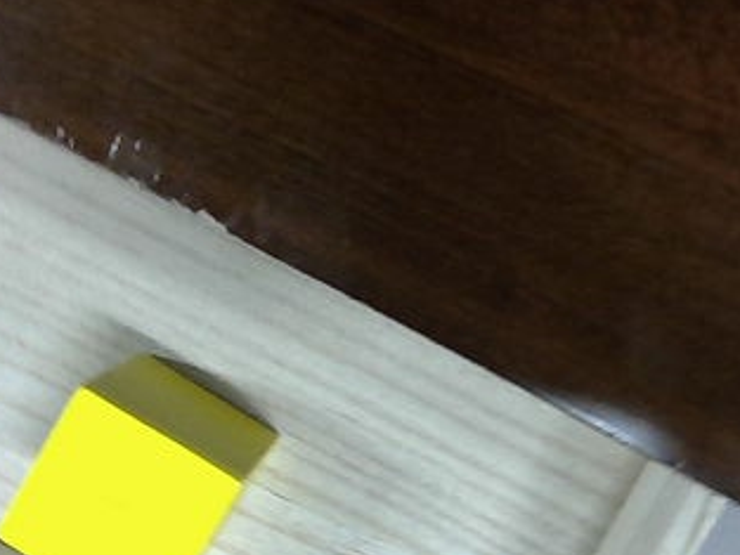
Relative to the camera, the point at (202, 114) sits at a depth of 25 cm.
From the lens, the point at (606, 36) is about 24 cm away.
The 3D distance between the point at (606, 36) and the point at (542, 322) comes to 6 cm.
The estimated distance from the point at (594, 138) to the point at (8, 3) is 13 cm.
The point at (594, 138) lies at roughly 24 cm from the camera.
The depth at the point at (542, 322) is 25 cm.
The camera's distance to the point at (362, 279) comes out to 25 cm.
